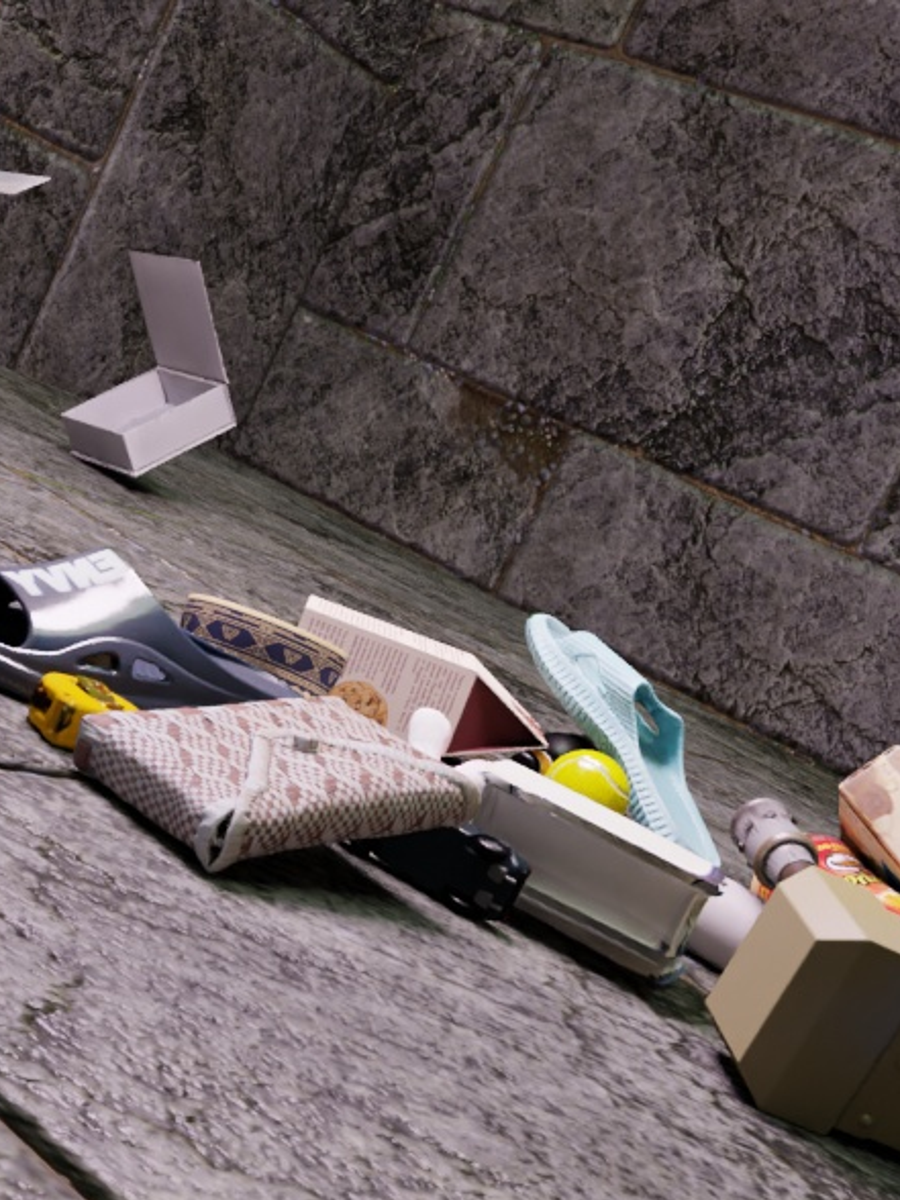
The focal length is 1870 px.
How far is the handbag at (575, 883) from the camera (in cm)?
110.2
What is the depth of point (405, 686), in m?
1.41
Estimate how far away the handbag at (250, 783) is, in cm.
94.5
